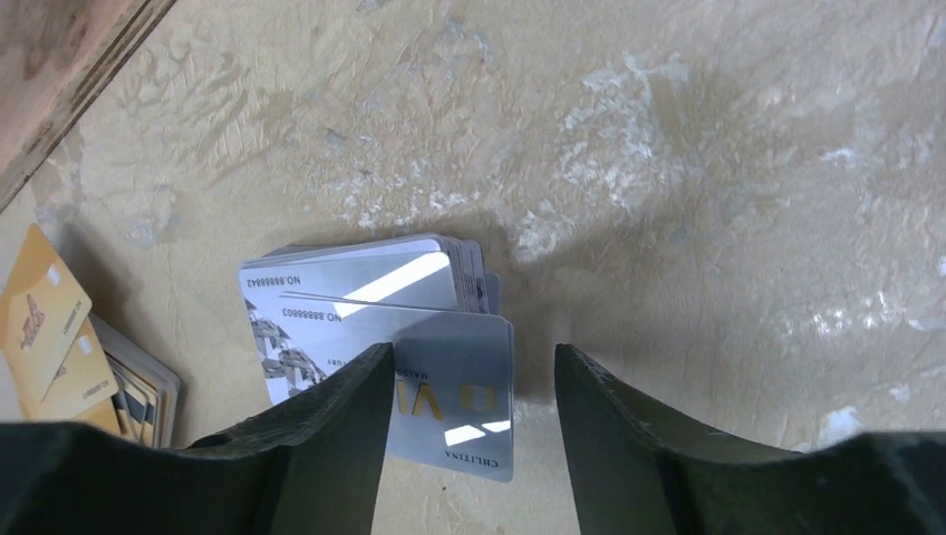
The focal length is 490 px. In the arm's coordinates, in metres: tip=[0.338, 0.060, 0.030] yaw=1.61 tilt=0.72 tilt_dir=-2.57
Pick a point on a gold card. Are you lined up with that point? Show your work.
Gold card: at (44, 300)
Going straight down, the gripper lands at: (475, 359)
Offset right in the image ≈ -0.231 m
Offset up in the image ≈ -0.006 m, after correcting for the viewing angle (in raw pixels, the point is above the landing spot)
Image right, in the arm's axes = (cos(yaw), sin(yaw)) = (cos(1.61), sin(1.61)) = (-0.039, 0.999)
Image up, in the arm's axes = (-sin(yaw), cos(yaw)) = (-0.999, -0.039)
Move = offset right · image right + offset up · image up = -0.231 · (-0.039, 0.999) + (-0.006) · (-0.999, -0.039) = (0.015, -0.231) m
Target = tip + move = (0.338, 0.060) + (0.015, -0.231) = (0.353, -0.171) m
Distance to move = √(0.015² + (-0.231)²) = 0.231 m
Lined up (within 0.02 m)? 0.231 ≥ 0.02, so no
